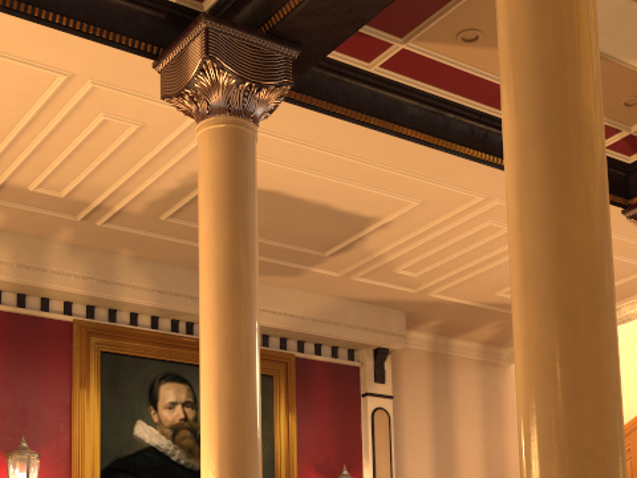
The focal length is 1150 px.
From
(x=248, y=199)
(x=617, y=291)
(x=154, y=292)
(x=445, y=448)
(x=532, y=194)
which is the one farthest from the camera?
(x=445, y=448)

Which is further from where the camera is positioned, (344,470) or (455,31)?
(344,470)

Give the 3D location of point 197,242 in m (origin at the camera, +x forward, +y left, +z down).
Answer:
(11.52, 1.17, 0.06)

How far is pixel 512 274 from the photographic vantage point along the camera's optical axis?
3912 mm

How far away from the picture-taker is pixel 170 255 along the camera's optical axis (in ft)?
38.8

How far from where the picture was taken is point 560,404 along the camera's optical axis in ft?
11.8

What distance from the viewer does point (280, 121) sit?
30.6 ft

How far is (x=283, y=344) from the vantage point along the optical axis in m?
13.0

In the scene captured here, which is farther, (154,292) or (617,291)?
(617,291)

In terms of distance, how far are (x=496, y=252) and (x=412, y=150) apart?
97.1 inches

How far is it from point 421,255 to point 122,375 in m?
3.21

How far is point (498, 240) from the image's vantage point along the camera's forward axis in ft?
38.2

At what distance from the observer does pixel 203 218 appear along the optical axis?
23.2 feet

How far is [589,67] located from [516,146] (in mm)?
369

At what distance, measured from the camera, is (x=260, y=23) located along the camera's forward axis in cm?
745

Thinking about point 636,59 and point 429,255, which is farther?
point 429,255

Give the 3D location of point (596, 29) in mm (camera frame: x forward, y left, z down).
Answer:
(4187, -950, -708)

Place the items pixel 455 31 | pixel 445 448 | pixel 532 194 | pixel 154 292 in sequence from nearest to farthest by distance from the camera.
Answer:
pixel 532 194 → pixel 455 31 → pixel 154 292 → pixel 445 448

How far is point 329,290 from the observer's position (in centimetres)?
1285

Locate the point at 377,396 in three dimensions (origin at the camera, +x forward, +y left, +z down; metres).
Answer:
(13.31, -0.68, 1.78)

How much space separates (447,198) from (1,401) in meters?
4.50

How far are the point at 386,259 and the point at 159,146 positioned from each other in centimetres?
318

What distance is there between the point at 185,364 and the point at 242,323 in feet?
18.1
